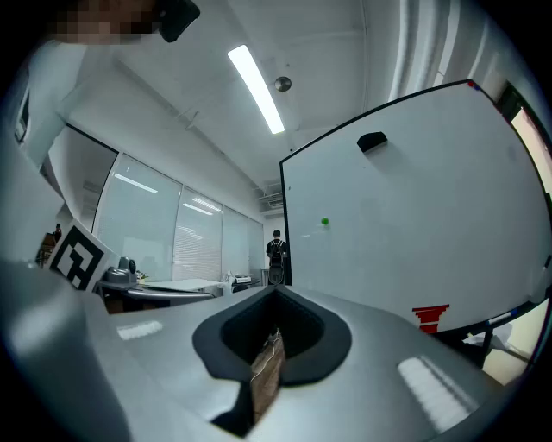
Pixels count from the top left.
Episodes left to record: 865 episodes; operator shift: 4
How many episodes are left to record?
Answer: There are 865 episodes left to record.
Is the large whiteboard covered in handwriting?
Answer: No, it is not
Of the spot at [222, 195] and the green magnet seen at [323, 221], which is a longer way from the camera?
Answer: I think the spot at [222, 195].
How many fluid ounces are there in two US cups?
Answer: 16 US fluid ounces
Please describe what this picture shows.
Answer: The picture is a wide-angle view past a gripper into an indoor room, with a large whiteboard on the right, glass panels on the left, a lit ceiling light above and a dark-clad figure in the background.
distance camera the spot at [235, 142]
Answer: About 2.43 m from the camera.
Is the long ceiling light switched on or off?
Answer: Switched on
